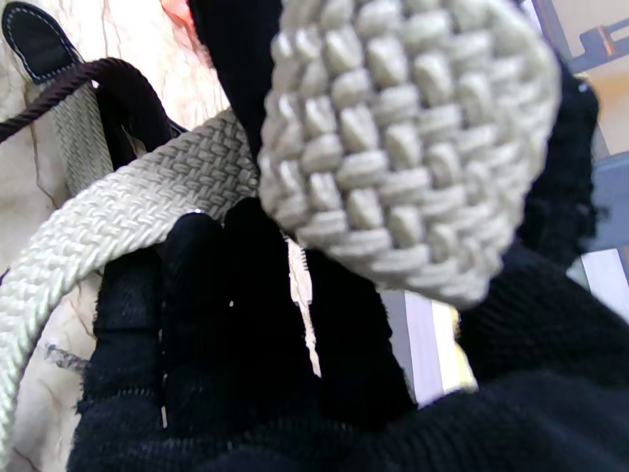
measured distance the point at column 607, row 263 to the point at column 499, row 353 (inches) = 14
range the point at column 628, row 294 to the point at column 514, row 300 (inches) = 13
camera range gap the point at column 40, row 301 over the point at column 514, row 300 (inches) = 1
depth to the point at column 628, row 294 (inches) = 13
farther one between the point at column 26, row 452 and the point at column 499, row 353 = point at column 26, row 452
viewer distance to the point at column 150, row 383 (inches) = 3
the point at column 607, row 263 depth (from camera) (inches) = 13
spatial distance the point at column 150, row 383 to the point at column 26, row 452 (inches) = 5
